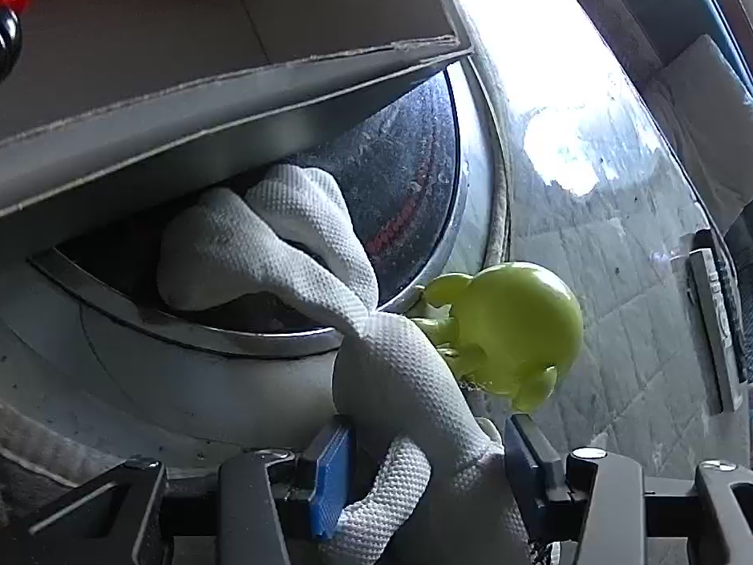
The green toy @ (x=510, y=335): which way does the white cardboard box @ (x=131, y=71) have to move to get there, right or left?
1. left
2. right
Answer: 2.
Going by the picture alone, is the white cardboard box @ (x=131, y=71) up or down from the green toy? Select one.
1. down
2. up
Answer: 2.
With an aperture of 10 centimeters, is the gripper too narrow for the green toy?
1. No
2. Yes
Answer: 1.
